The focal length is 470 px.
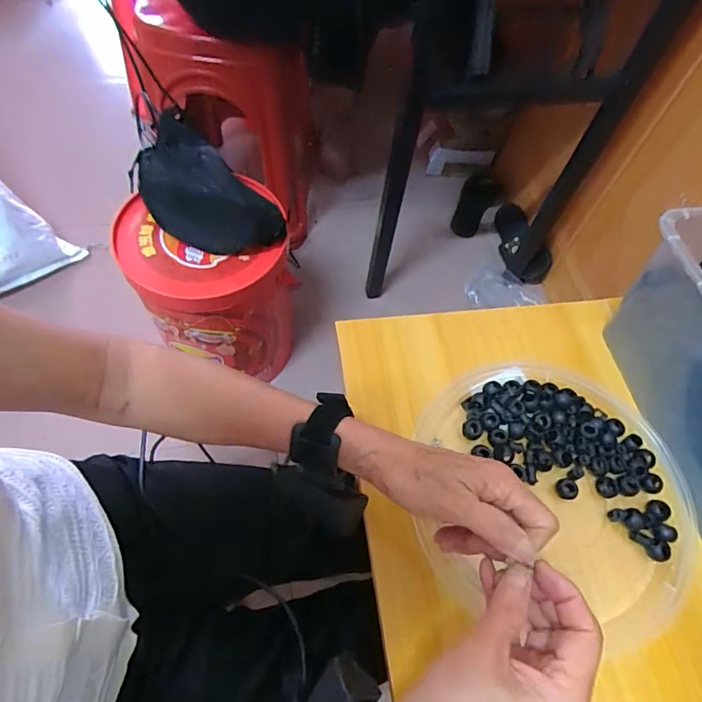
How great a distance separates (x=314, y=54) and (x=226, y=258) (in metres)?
0.492

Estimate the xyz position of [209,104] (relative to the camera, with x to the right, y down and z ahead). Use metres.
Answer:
(-0.376, -0.655, 1.237)

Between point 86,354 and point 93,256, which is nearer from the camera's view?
point 86,354

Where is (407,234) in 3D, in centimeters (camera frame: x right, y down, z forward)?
(14.5, -30.1, 120.5)

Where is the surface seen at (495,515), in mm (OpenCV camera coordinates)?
(86, 97, 276)

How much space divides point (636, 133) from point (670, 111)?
0.062m

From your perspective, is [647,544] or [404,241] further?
[404,241]

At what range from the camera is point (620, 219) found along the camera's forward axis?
3.059 feet

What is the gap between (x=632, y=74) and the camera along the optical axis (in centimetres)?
76.3

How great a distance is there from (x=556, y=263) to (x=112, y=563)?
1.007m

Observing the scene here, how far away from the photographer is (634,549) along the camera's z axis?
1.261 feet

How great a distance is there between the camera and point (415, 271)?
116.0cm

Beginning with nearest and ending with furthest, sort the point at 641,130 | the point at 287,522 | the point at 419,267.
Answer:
the point at 287,522 → the point at 641,130 → the point at 419,267

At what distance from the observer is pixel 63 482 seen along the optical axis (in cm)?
40.7

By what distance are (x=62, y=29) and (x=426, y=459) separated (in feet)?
6.096

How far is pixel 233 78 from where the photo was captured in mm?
814

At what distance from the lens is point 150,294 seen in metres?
0.651

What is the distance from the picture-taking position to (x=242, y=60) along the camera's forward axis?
0.800 meters

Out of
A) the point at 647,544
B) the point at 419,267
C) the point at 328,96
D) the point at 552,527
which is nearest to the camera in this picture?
the point at 552,527

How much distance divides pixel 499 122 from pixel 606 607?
1076 mm

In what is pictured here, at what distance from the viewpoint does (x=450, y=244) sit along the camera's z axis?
1.182 meters

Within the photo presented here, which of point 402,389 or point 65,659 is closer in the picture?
point 65,659

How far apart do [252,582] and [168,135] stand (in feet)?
2.034
